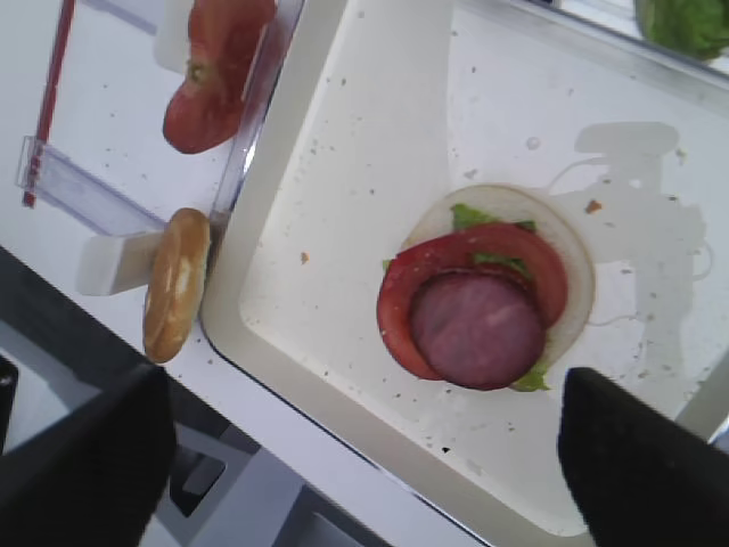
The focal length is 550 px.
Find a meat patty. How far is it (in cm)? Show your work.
Location: (476, 329)
Endpoints: (411, 331), (543, 331)
Apparent span = 543 - 411 = 132 px
Physical span ≈ 5.9 cm
Distance = focal length * physical span / apparent span = 550 * 5.9 / 132 = 24.6 cm
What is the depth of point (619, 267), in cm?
25.1
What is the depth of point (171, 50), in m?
0.308
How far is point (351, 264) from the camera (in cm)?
30.6
